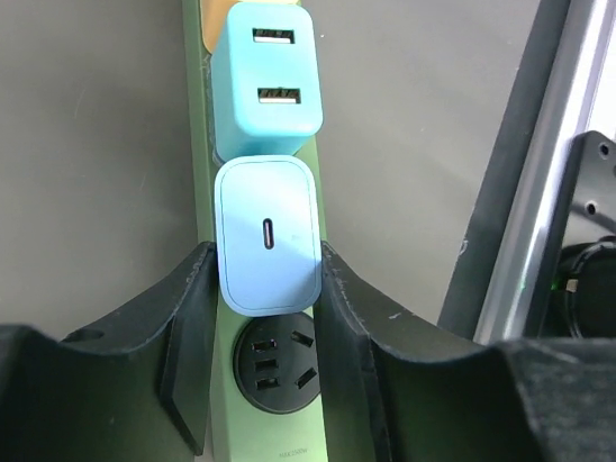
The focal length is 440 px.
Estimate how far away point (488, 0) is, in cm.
26.2
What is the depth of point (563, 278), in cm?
23.0
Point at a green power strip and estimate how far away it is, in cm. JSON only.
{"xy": [252, 436], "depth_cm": 15.4}
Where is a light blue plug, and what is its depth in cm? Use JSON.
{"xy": [264, 72], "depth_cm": 12.3}
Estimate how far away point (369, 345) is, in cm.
6.6
